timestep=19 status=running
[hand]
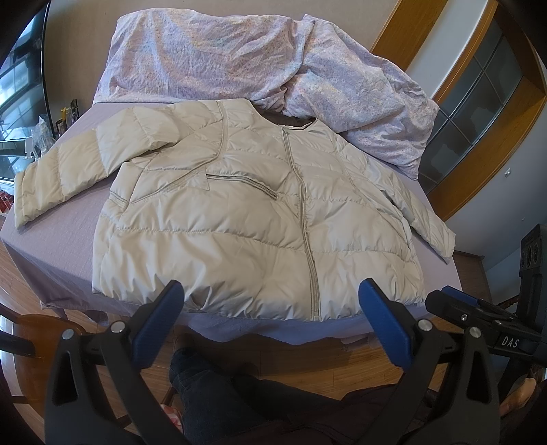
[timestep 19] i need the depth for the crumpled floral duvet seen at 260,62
45.2cm
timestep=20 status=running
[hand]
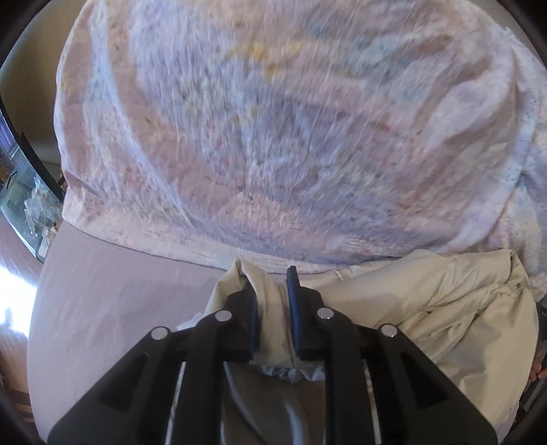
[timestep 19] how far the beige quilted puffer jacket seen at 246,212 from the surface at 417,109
74.9cm
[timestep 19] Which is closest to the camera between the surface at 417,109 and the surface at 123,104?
the surface at 123,104
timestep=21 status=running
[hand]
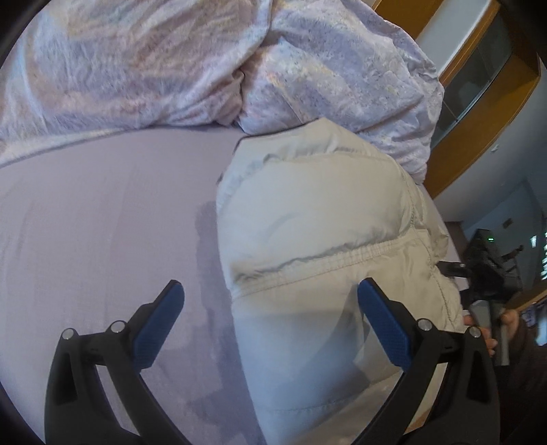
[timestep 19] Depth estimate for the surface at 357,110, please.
53.9cm
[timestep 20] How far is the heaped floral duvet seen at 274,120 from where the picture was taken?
11.0cm
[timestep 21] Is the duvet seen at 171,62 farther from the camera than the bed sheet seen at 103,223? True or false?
true
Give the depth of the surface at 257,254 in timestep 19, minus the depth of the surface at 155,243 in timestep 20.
5.4cm
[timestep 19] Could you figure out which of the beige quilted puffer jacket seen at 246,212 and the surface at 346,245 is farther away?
the surface at 346,245
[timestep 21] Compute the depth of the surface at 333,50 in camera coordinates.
25.8cm
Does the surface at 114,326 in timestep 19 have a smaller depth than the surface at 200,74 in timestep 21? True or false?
true
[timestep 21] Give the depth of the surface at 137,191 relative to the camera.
19.9cm
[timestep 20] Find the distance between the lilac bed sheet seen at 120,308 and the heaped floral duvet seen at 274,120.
22.5cm
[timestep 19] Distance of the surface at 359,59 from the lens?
46.8cm
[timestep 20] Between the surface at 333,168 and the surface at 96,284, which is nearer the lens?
the surface at 333,168
